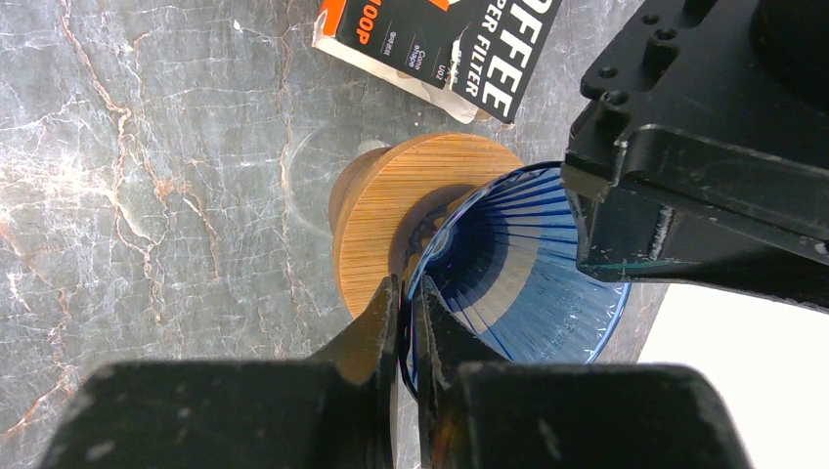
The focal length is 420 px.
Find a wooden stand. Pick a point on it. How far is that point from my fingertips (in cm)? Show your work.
Where the fingertips would meet: pixel (407, 283), depth ≈ 15.0 cm
Wooden stand: pixel (398, 181), depth ≈ 17.4 cm
Forward = object depth - fingertip depth = 17.4 - 15.0 = 2.4 cm
Right of the fingertips ≈ -0.4 cm
Down from the fingertips ≈ -3.9 cm
Distance = sqrt(forward^2 + right^2 + down^2) = sqrt(2.4^2 + (-0.4)^2 + (-3.9)^2) = 4.6 cm
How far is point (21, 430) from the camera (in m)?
0.262
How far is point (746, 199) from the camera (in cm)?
6.6
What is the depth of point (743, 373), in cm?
48.2
